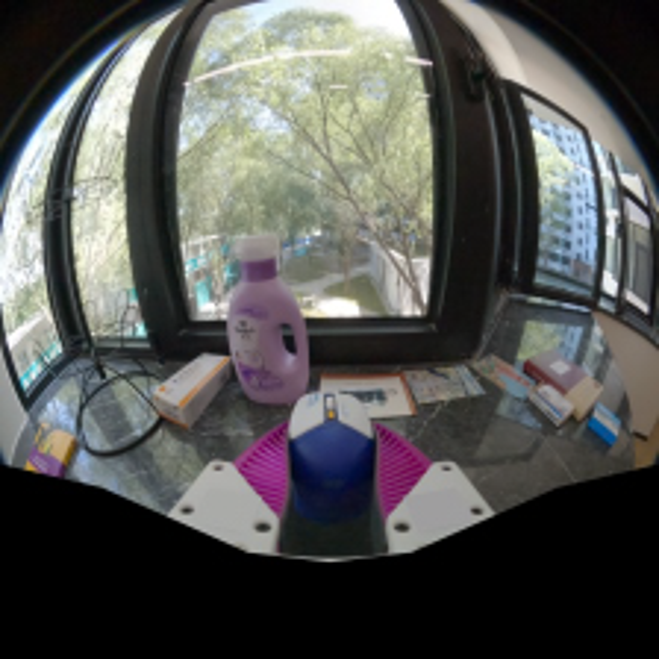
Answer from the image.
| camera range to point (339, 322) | 51.0 cm. |
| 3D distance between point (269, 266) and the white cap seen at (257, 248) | 3.0 cm. |
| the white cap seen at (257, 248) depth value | 32.3 cm. |
